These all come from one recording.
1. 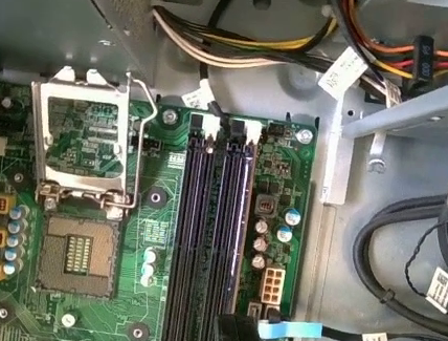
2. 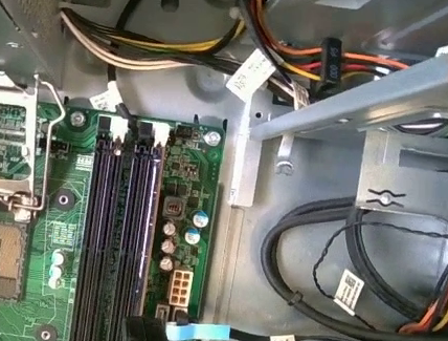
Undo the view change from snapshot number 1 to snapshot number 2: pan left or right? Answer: Left
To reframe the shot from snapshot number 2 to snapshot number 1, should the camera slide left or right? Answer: Left
